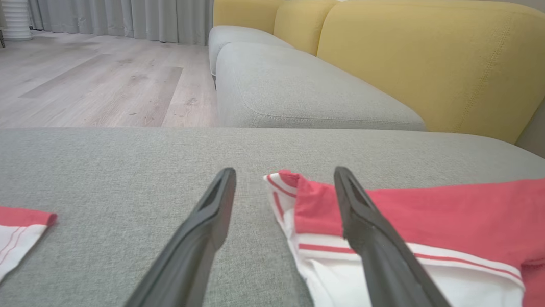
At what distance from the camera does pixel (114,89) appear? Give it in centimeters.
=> 149.7 cm from the camera.
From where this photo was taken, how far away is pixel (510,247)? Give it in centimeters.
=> Looks like 19.2 cm.
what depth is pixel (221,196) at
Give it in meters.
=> It's 0.088 m away.
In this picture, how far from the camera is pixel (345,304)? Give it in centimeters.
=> 14.7 cm from the camera.
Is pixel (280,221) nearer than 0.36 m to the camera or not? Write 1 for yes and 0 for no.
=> 1
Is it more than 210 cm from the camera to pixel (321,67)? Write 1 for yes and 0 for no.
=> 0
